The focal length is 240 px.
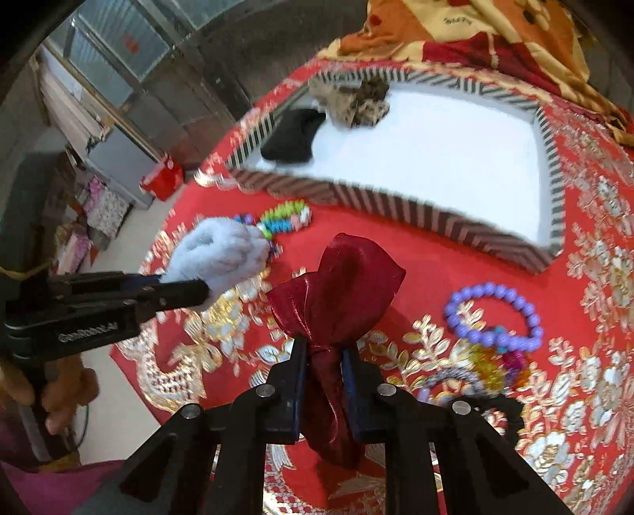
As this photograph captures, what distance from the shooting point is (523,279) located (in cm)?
13.7

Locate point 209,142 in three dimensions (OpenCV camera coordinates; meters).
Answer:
(-0.769, -0.961, 1.374)

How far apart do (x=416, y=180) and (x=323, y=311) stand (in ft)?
0.52

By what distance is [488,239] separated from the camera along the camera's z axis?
0.14m

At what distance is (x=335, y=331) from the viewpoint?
4.34 inches

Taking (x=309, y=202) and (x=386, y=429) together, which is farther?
(x=309, y=202)

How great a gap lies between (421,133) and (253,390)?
273mm

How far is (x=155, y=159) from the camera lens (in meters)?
1.98

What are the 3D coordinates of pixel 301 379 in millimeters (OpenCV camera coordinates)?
(-6, 36, 83)

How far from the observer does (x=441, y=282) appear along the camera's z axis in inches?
6.31

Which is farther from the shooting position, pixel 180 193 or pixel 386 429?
pixel 180 193

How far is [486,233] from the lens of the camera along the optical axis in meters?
0.13

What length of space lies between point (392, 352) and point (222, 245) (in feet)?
0.43

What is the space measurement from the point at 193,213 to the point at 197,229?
0.17 m

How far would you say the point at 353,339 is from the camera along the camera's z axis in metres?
0.11

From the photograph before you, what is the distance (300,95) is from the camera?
11.12 inches

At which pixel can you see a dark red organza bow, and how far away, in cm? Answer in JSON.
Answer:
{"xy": [336, 293], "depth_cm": 11.3}

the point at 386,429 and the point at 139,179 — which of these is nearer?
the point at 386,429

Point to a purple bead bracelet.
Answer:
(496, 312)

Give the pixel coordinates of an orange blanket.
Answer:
(475, 27)
